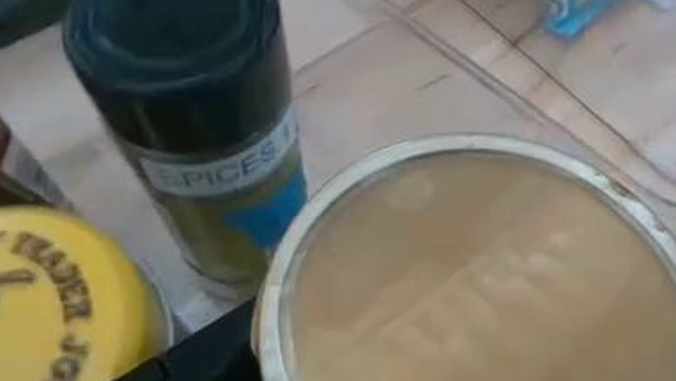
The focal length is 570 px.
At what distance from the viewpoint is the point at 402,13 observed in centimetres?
28.4

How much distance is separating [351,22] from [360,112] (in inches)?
2.24

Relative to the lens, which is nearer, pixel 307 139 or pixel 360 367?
pixel 360 367

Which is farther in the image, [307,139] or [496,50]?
[496,50]

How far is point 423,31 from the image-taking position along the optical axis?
0.276 metres

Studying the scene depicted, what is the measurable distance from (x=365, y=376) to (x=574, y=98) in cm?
21.8

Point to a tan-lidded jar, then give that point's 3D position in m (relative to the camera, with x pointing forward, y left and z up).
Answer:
(487,319), at (0.074, -0.020, -0.017)

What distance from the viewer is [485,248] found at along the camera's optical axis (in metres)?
0.079

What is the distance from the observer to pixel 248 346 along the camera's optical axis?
79mm

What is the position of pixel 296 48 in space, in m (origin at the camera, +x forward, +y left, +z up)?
(0.272, 0.018, 0.066)

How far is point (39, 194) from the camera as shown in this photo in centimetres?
16.9

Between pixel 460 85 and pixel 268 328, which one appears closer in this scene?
pixel 268 328

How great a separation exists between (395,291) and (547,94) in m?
0.204

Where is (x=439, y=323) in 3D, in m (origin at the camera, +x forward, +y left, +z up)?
(0.074, -0.013, -0.017)

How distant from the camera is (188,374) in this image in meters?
0.070

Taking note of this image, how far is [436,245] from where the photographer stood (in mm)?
80

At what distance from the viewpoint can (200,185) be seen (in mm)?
138

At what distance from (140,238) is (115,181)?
0.094 ft

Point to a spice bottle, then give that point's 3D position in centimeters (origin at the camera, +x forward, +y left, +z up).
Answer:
(195, 89), at (11.6, 2.7, 2.0)
